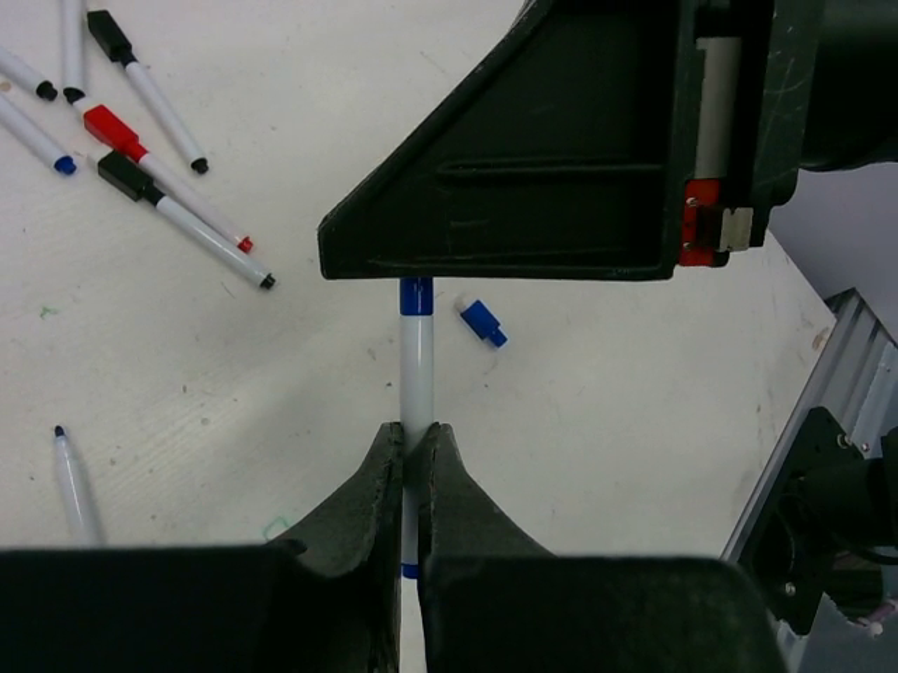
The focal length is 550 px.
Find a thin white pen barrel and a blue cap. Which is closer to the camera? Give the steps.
Thin white pen barrel: at (145, 84), depth ~ 30.4 cm
Blue cap: at (481, 321), depth ~ 35.5 cm
Compare the depths: 30.4 < 35.5
Closer to the camera: thin white pen barrel
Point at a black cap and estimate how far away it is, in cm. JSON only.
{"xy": [104, 28], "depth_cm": 29.9}
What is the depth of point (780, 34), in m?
0.10
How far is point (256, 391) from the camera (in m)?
0.28
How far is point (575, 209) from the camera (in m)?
0.12
